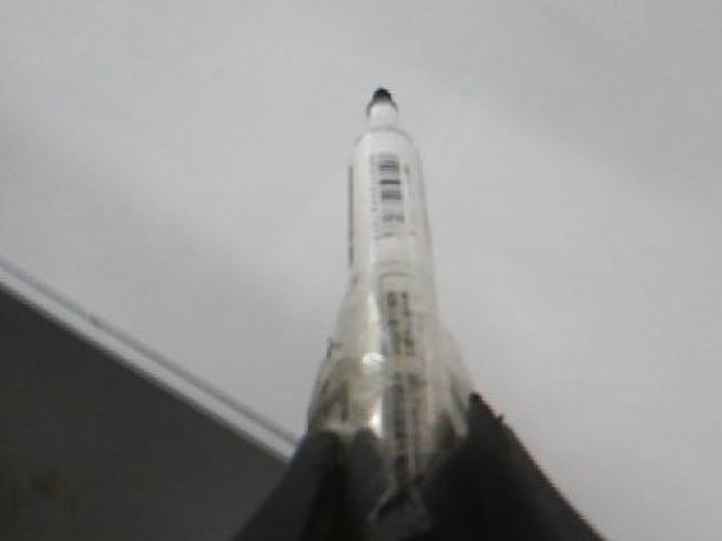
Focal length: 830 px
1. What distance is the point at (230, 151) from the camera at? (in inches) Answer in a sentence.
In this image, the depth of the point at (230, 151) is roughly 15.3 inches.
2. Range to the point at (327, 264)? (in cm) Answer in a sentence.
In camera coordinates, the point at (327, 264) has a depth of 39.2 centimetres.
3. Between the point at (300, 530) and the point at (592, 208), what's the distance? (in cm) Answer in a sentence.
A straight line from the point at (300, 530) to the point at (592, 208) would be 25.4 centimetres long.
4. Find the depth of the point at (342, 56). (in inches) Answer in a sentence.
From the lens, the point at (342, 56) is about 13.3 inches away.
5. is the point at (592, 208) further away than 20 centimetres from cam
yep
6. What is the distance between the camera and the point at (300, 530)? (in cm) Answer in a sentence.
The z-distance from the camera to the point at (300, 530) is 8.5 centimetres.
